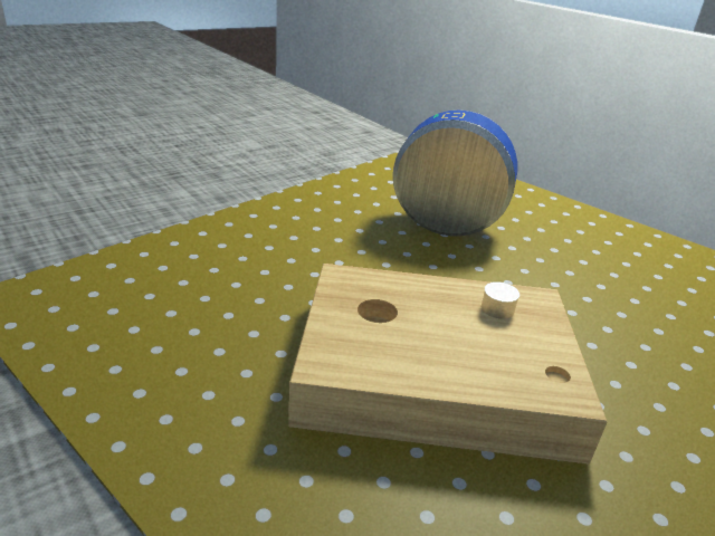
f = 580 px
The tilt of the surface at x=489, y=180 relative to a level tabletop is 90 degrees.
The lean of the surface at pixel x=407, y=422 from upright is 0 degrees.
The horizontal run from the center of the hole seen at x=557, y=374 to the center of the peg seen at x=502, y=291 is 5 cm.
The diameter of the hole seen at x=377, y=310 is 2 cm.
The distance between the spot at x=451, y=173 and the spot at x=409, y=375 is 19 cm.
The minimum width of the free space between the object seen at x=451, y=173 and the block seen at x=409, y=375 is 9 cm.
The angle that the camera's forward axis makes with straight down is 59 degrees.
